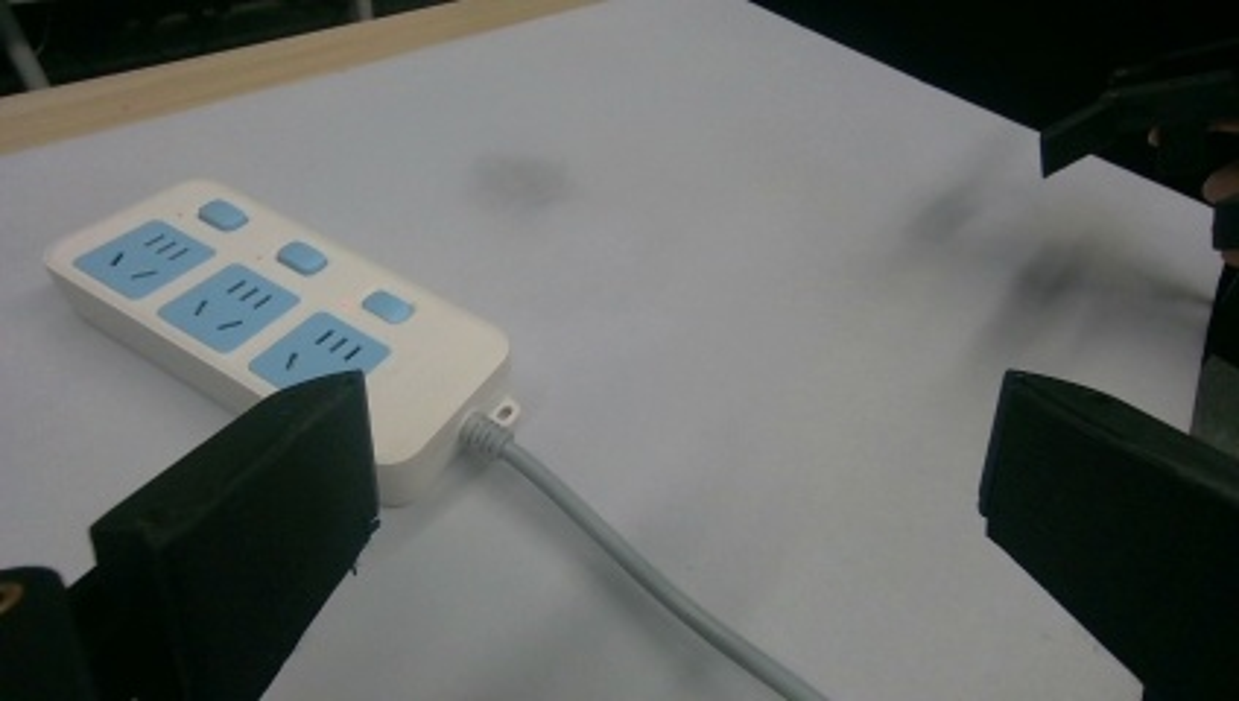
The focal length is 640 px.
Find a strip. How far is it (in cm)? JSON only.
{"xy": [276, 331], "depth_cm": 22.2}
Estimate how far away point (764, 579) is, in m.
0.222
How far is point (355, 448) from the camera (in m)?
0.080
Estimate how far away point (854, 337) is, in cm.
31.6
